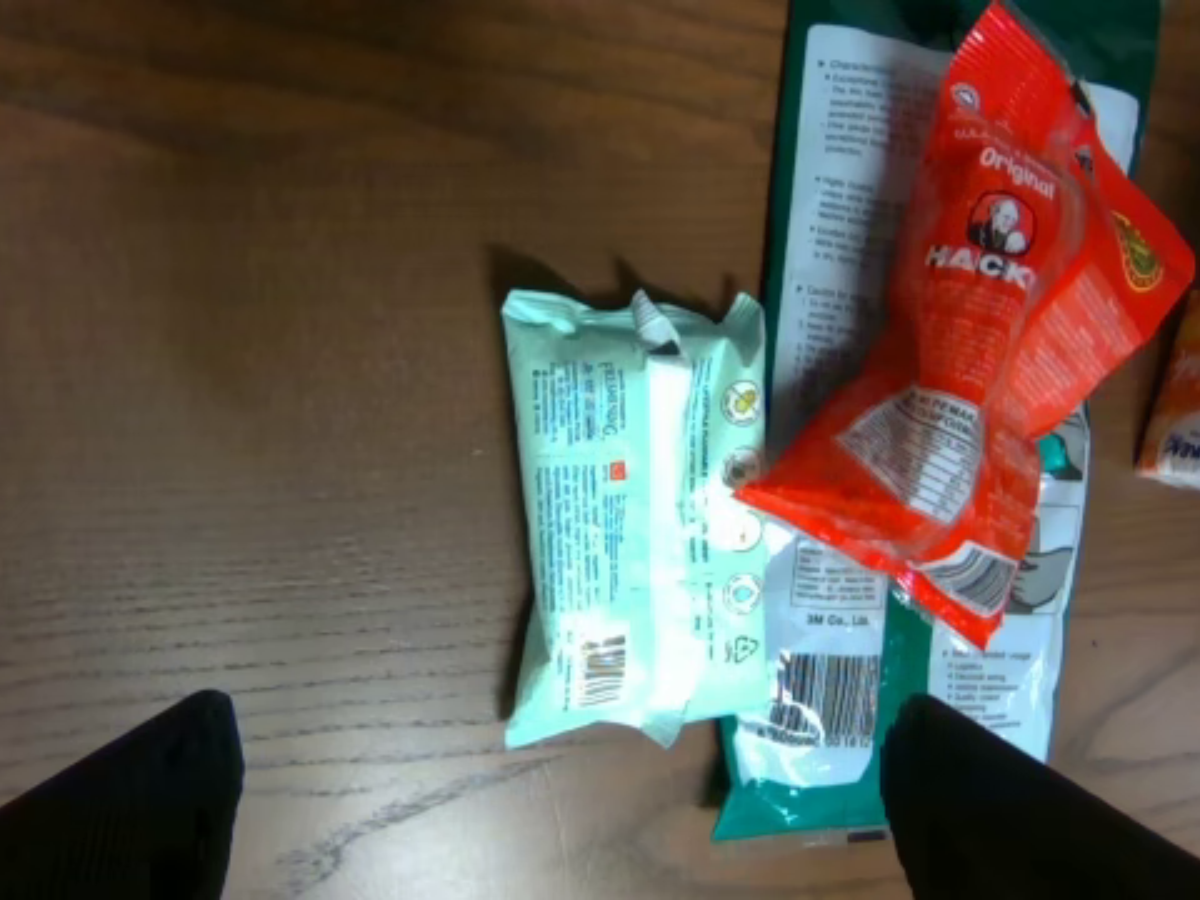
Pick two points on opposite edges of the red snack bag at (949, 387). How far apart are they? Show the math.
True span ≈ 14.6 cm
Opposite edges: (854, 558), (1094, 128)
Span in pixels = √((1094 − 854)² + (558 − 128)²) = 492 px
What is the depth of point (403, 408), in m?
0.23
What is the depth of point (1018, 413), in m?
0.23
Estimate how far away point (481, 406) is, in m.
0.24
